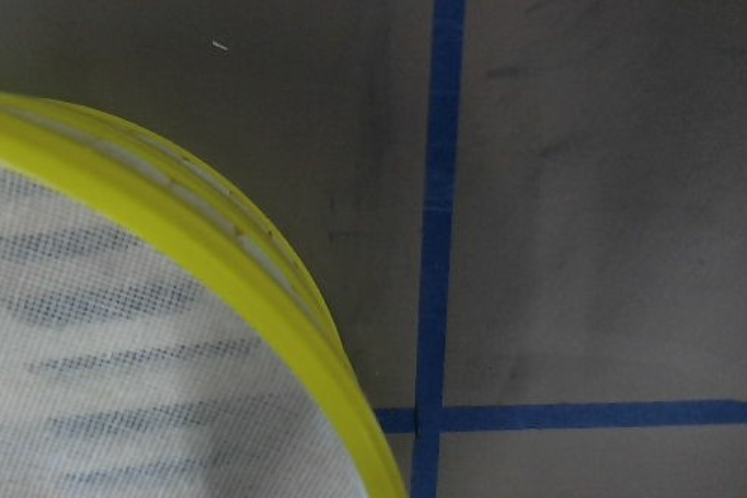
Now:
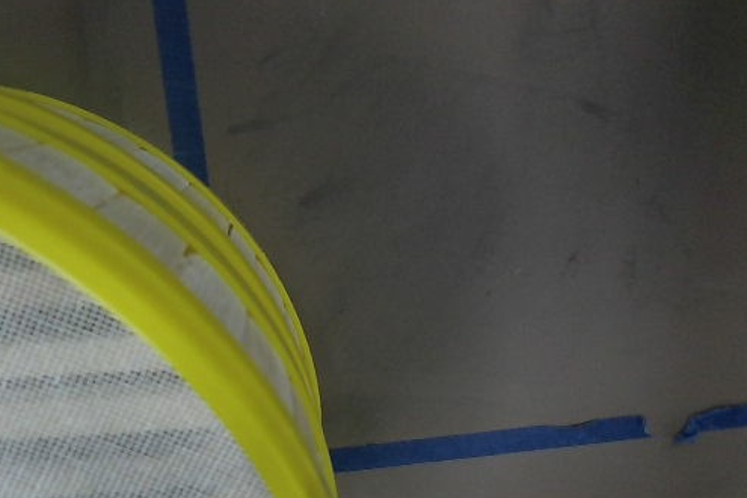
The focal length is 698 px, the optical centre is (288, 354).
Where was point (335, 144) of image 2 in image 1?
[585, 98]
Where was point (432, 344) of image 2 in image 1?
[639, 308]
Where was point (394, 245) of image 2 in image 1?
[622, 205]
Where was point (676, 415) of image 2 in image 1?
out of view
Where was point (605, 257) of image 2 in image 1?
out of view
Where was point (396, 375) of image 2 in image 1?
[599, 335]
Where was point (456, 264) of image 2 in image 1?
[676, 231]
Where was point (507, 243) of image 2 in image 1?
[728, 215]
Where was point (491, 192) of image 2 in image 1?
[721, 162]
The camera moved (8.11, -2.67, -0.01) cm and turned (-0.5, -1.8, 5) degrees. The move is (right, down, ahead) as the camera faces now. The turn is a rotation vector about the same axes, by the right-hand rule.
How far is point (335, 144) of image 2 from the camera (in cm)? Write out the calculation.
Match in image 1: (585, 98)
Lens distortion: small
Without the rotation = (585, 98) rotated by (0.5, 1.8, -5) degrees = (588, 61)
Shift in x = 588 - 335 = 253 px
Pixels from centre = 588 - 288 = 300 px
Depth = (focal length × move right - pixels from centre × move ahead) / shift = (698 × 8.11 - 300 × (-0.01)) / 253 = (5660.78 - (-3)) / 253 = 5663.78 / 253 = 22.4 cm
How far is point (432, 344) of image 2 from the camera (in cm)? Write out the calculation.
Match in image 1: (639, 308)
Lens distortion: small
Without the rotation = (639, 308) rotated by (0.5, 1.8, -5) degrees = (661, 269)
Shift in x = 661 - 432 = 229 px
Pixels from centre = 661 - 288 = 373 px
Depth = (focal length × move right - pixels from centre × move ahead) / shift = (698 × 8.11 - 373 × (-0.01)) / 229 = (5660.78 - (-3.73)) / 229 = 5664.51 / 229 = 24.7 cm
